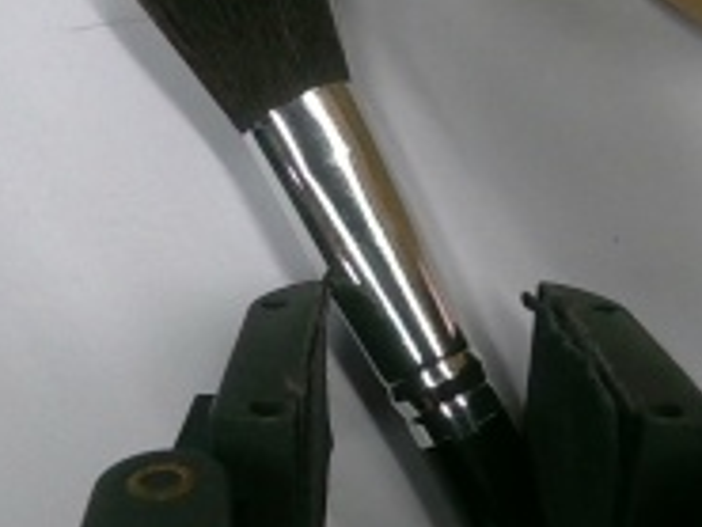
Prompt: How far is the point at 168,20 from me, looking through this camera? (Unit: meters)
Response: 0.091 meters

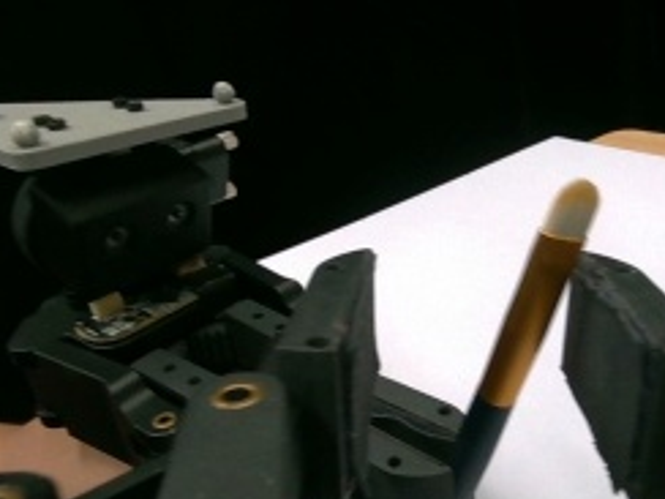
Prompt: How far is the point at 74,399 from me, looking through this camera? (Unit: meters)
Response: 0.168 meters

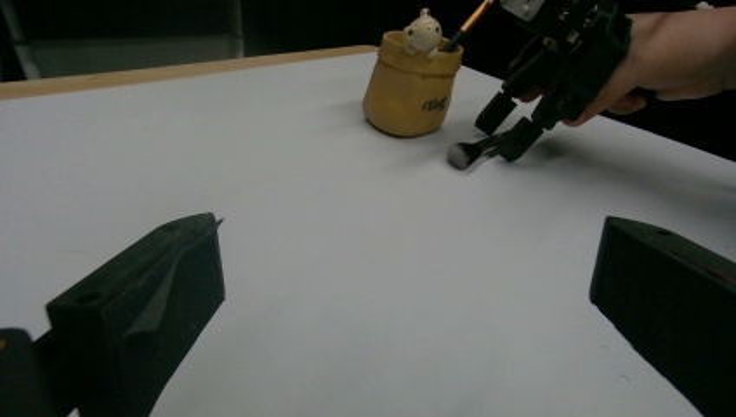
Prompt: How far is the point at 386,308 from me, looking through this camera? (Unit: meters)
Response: 0.192 meters

